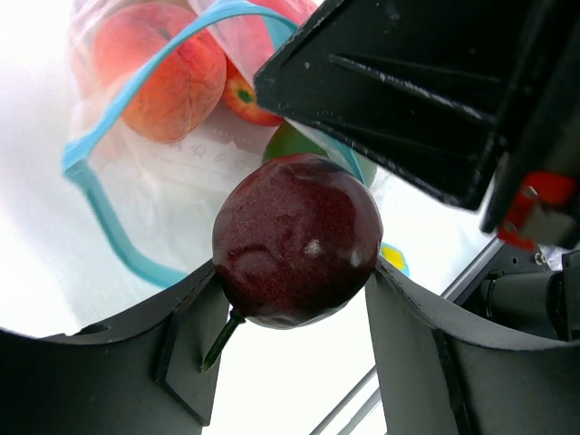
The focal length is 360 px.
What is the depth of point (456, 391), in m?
0.062
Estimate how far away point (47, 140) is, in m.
0.195
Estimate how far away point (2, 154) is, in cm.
18.4
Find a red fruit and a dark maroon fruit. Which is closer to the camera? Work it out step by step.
Red fruit: pixel (238, 97), depth ≈ 21.4 cm
Dark maroon fruit: pixel (299, 227), depth ≈ 10.8 cm
Comparison: 10.8 < 21.4
Closer: dark maroon fruit
